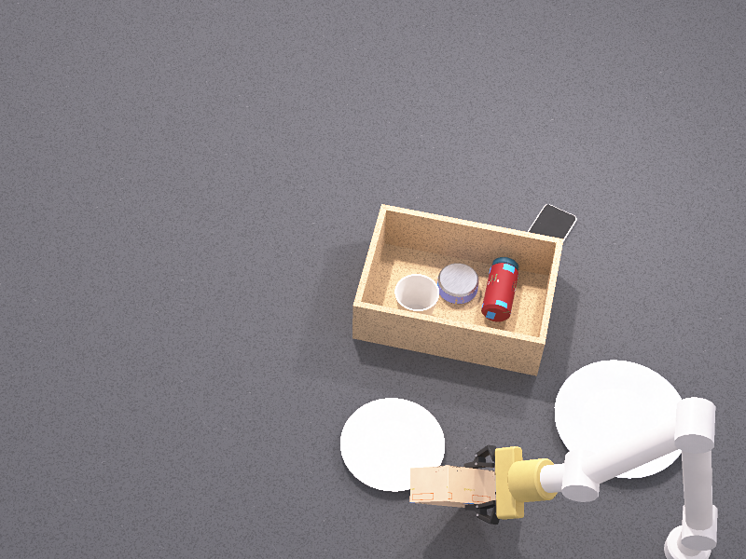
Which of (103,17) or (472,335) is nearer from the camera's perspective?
(472,335)

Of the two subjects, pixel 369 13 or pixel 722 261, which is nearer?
pixel 722 261

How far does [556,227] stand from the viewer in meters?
2.89

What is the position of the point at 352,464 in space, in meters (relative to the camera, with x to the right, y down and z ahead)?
(-0.040, 0.352, 2.548)

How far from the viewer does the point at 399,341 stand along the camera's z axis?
2697 millimetres

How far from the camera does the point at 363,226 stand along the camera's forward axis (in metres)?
2.89

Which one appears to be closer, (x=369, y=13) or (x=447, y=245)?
(x=447, y=245)

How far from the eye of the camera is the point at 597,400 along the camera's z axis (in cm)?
265.5

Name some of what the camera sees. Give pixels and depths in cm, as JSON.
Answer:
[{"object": "cup", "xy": [417, 294], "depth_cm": 275.1}, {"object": "plate", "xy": [391, 443], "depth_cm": 258.9}]

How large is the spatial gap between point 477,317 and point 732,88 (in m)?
0.91

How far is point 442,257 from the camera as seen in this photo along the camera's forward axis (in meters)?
2.85

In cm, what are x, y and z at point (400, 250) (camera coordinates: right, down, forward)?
(5.8, -6.2, 285.4)

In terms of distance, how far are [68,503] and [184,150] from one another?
2.874 ft

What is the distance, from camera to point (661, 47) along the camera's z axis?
10.565ft

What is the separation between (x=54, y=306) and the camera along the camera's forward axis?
108.37 inches

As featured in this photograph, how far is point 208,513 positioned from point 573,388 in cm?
75.3

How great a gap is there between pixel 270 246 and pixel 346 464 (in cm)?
54.9

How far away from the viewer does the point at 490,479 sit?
7.953ft
